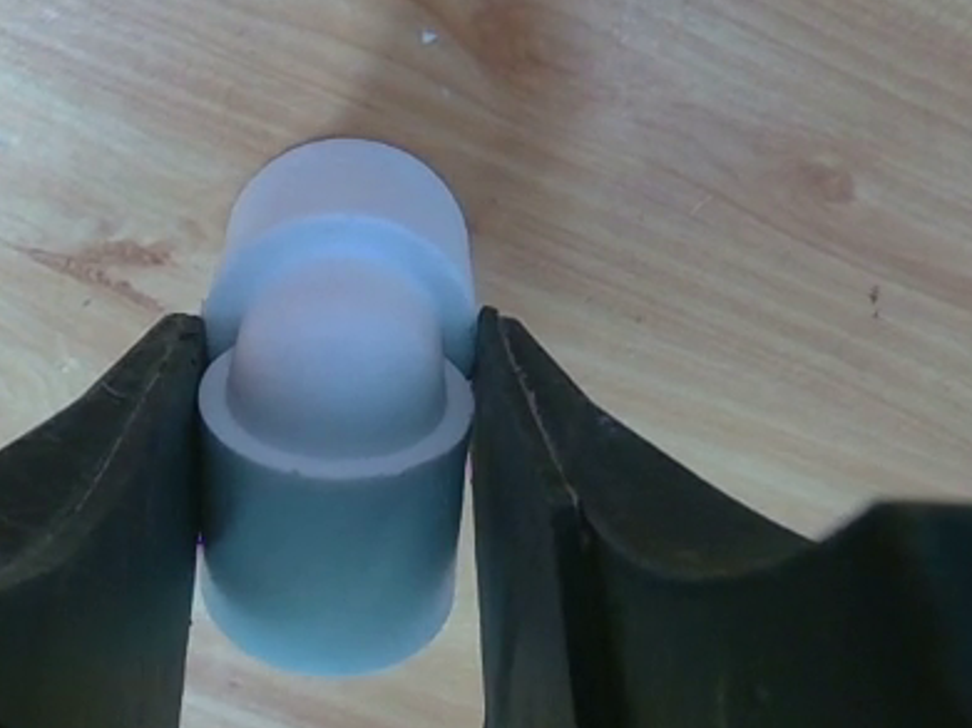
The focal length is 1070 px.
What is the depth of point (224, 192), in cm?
16.6
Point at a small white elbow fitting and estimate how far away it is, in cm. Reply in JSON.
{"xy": [341, 304], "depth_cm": 12.5}
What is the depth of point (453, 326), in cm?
13.3
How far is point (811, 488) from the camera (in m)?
0.180
